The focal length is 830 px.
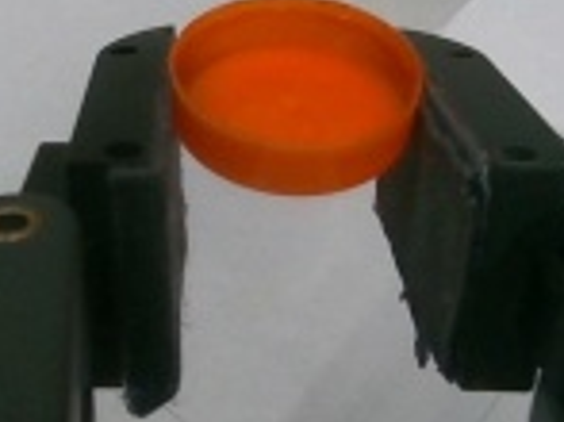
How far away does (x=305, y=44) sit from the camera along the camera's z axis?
4.07 inches

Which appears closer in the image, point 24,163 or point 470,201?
point 470,201

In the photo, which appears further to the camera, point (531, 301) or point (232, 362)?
point (232, 362)

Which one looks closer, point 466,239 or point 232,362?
point 466,239

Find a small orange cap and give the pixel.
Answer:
[297,93]

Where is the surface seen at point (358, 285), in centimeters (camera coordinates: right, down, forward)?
(1.5, 1.5, 16.8)

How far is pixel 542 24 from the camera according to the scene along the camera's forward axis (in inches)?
8.07

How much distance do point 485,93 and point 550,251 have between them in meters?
0.020

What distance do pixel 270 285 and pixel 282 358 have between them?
16 millimetres

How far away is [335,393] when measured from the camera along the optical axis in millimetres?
155

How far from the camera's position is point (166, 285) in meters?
0.082

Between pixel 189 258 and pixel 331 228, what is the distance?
30 mm

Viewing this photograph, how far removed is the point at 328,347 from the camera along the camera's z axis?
0.161m

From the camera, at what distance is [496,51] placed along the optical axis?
20.1cm

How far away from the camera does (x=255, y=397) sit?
6.11 inches

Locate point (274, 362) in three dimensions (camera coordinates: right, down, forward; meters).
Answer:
(-0.002, 0.029, 0.159)

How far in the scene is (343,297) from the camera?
0.546 feet

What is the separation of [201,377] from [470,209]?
0.089m
